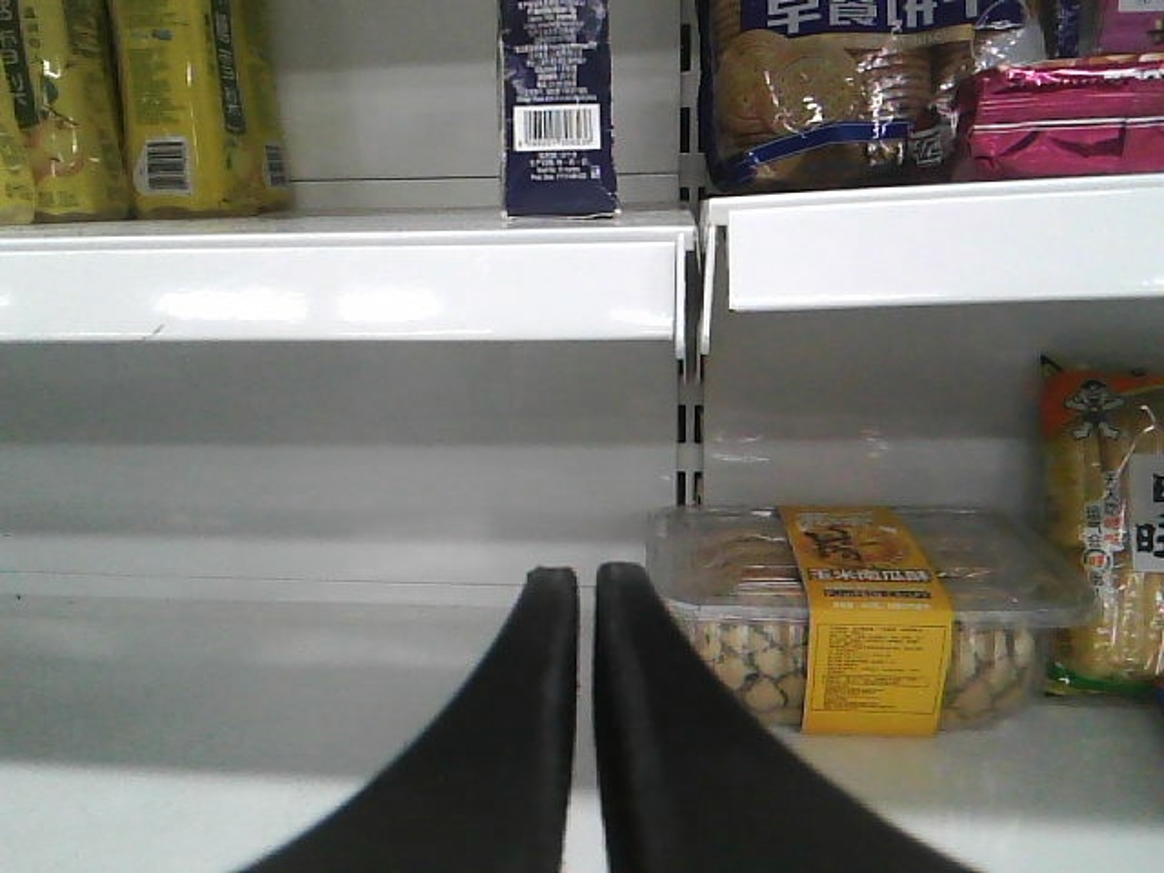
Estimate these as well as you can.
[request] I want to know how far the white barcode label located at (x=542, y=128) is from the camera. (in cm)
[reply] 32.4
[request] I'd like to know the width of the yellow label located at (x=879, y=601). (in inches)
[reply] 2.8
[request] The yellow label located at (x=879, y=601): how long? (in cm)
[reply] 14.5
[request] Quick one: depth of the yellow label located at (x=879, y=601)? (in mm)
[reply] 472
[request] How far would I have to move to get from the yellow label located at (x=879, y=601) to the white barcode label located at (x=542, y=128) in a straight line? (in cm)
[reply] 30.1
